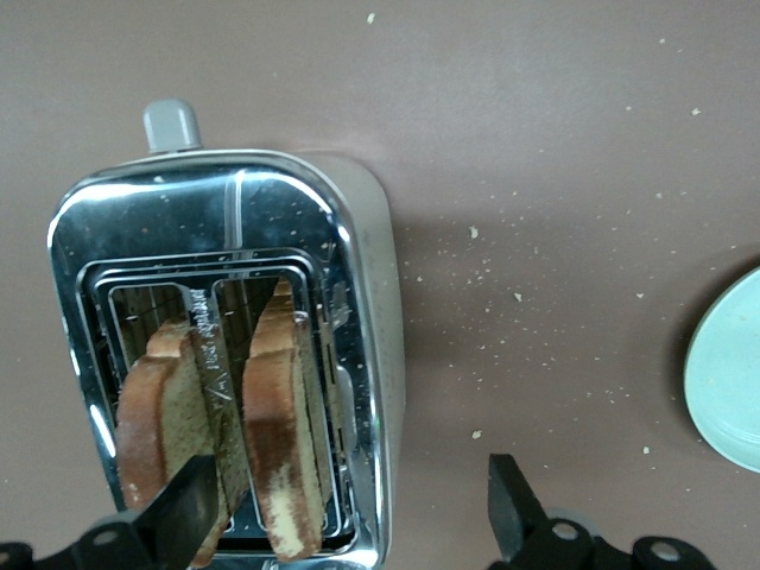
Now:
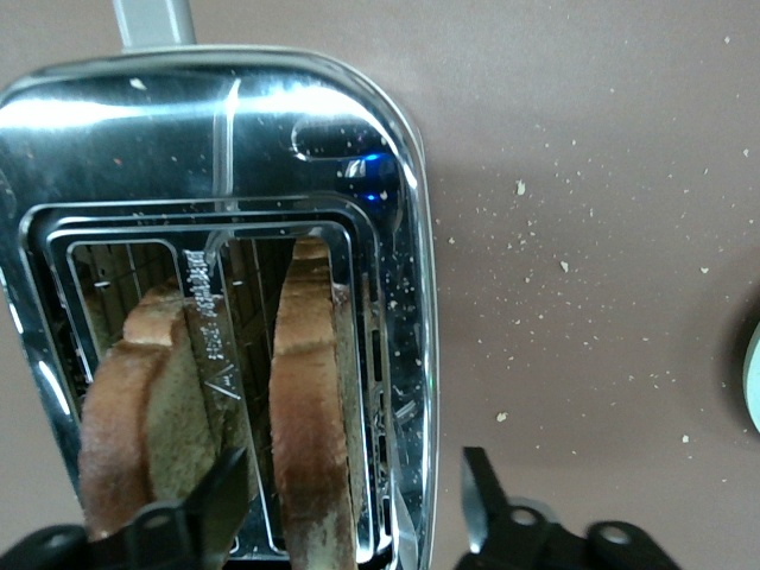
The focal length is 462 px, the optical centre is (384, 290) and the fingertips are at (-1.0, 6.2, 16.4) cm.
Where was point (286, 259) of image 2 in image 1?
[270, 296]
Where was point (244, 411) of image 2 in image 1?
[235, 412]
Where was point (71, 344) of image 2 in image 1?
[109, 364]
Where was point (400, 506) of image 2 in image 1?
[358, 486]
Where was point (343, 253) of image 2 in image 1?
[301, 287]
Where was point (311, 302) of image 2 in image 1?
[280, 323]
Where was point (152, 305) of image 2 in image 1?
[167, 330]
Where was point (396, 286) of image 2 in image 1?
[338, 309]
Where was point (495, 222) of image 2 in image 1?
[455, 262]
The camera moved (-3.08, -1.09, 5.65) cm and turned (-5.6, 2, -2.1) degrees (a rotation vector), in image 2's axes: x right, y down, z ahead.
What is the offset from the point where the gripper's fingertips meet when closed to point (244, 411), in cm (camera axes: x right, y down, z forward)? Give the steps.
Match in image 1: (235, 412)
Lens distortion: small
With the camera's turn undone = (235, 412) rotated by (5.6, -2, 2.1) degrees = (217, 360)
Disparity in y = 360 - 411 = -51 px
Pixels from centre = 360 - 290 = 70 px
Depth = (focal length * move down - pixels from centre * move ahead) / disparity = (462 * (-1.09) - 70 * 5.65) / (-51) = (-503.58 - 395.5) / (-51) = -899.08 / (-51) = 17.6 cm
Right of the camera = (x - centre x) * depth / focal length = (244 - 384) * 17.6 / 462 = -5.3 cm
Down from the camera = (y - centre y) * depth / focal length = (411 - 290) * 17.6 / 462 = 4.6 cm
Offset = (right, down, depth) - fingertips = (-5.3, 4.6, 17.6) - (-1.0, 6.2, 16.4) = (-4.3, -1.6, 1.2) cm
Between the fingers? maybe
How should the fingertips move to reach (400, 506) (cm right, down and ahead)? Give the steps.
Match in image 1: (358, 486)
Lens distortion: small
With the camera's turn undone = (358, 486) rotated by (5.6, -2, 2.1) degrees = (337, 434)
Disparity in y = 434 - 506 = -72 px
Pixels from centre = 434 - 290 = 144 px
Depth = (focal length * move down - pixels from centre * move ahead) / disparity = (462 * (-1.09) - 144 * 5.65) / (-72) = (-503.58 - 813.6) / (-72) = -1317.18 / (-72) = 18.3 cm
Right of the camera = (x - centre x) * depth / focal length = (400 - 384) * 18.3 / 462 = 0.6 cm
Down from the camera = (y - centre y) * depth / focal length = (506 - 290) * 18.3 / 462 = 8.6 cm
Offset = (right, down, depth) - fingertips = (0.6, 8.6, 18.3) - (-1.0, 6.2, 16.4) = (1.6, 2.4, 1.9) cm
Between the fingers? no
